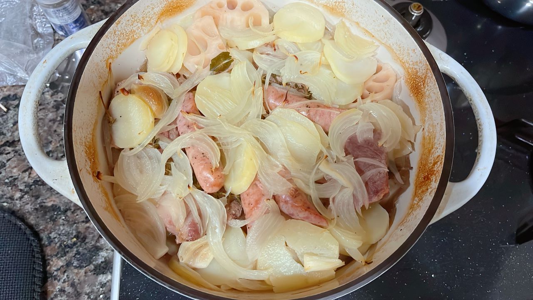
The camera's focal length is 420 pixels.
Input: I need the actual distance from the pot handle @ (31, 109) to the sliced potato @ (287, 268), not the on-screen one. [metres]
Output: Estimated: 0.214 metres.
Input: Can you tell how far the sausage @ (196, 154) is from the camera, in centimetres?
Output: 32.0 centimetres.
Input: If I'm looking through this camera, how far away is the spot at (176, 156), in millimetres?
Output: That's 329 millimetres.
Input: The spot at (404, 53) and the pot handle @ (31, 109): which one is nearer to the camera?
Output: I'd say the pot handle @ (31, 109).
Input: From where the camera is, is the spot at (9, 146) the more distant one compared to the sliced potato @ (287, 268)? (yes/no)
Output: yes
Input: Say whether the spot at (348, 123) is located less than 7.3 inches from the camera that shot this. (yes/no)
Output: no
